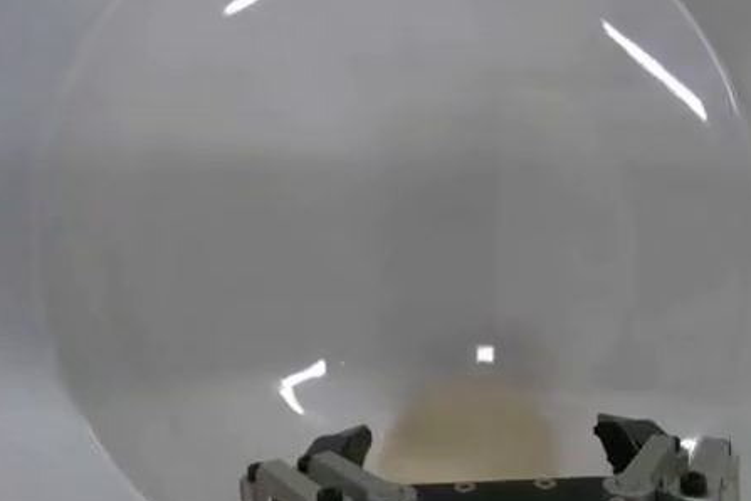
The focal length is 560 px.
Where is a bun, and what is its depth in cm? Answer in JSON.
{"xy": [477, 426], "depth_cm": 26.4}
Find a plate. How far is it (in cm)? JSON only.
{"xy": [383, 204], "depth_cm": 25.0}
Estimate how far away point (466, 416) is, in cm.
26.3
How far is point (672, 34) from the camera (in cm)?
25.8
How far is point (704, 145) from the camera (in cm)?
26.7
